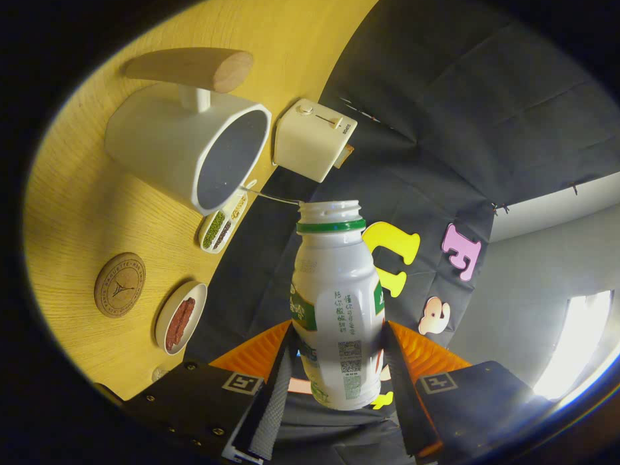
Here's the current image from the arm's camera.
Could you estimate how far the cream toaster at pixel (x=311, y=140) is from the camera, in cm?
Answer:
48.1 centimeters
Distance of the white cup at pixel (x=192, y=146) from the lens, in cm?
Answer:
7.8 centimeters
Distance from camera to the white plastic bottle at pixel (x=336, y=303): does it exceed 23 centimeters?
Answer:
No
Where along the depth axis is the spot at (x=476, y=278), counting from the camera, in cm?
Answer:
116.9 centimeters
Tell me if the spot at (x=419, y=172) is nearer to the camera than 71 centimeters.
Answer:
No
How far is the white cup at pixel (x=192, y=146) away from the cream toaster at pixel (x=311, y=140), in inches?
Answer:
18.0 inches
